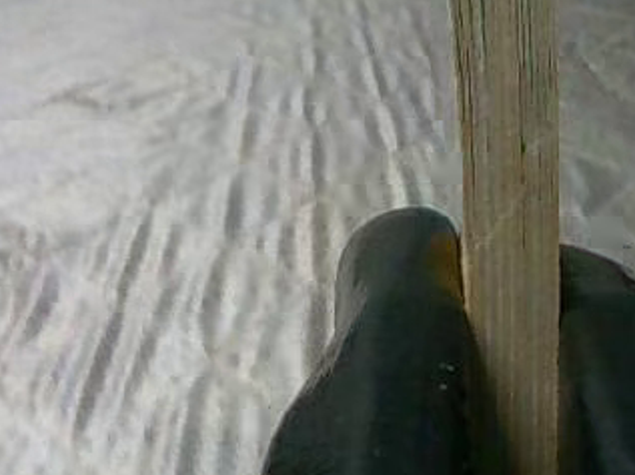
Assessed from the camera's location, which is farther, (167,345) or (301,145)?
(301,145)

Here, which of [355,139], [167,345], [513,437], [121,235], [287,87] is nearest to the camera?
[513,437]

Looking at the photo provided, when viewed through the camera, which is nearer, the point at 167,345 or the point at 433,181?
the point at 167,345

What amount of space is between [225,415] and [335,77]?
499 mm

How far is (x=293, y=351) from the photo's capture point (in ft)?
1.759

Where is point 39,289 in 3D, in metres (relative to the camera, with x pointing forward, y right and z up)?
(0.627, -0.200, -0.037)

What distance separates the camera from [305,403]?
7.0 centimetres

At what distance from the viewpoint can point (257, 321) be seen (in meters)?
0.566

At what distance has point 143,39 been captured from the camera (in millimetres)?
1055

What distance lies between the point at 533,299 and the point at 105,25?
112.2cm

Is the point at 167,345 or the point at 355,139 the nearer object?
the point at 167,345

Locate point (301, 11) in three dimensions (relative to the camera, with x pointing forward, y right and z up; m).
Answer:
(1.097, -0.021, 0.305)

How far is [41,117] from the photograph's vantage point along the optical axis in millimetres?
886

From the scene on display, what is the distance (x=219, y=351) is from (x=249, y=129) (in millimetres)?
327

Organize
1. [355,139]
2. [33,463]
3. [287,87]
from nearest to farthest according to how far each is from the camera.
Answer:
[33,463], [355,139], [287,87]

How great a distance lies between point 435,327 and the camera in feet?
0.230

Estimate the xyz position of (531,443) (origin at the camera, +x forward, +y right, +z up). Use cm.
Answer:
(6.9, 1.8, -1.8)

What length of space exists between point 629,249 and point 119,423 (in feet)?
1.244

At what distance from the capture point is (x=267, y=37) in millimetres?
1025

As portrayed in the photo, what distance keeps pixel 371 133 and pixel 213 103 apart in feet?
0.614

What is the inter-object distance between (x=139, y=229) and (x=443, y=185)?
0.833ft

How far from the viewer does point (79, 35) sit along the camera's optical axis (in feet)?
3.578

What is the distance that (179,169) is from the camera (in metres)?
0.758
